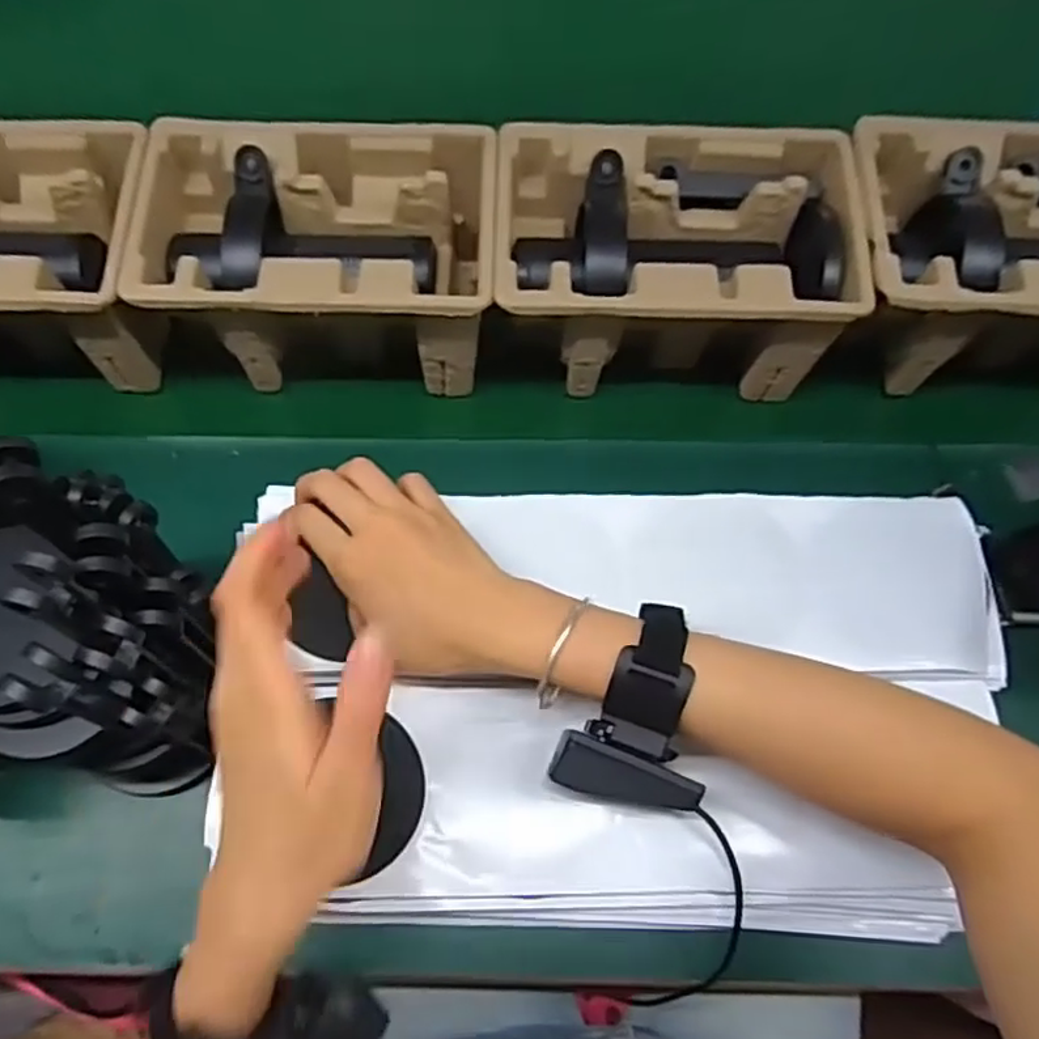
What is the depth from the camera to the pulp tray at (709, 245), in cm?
53.6
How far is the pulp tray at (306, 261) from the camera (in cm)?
54.3
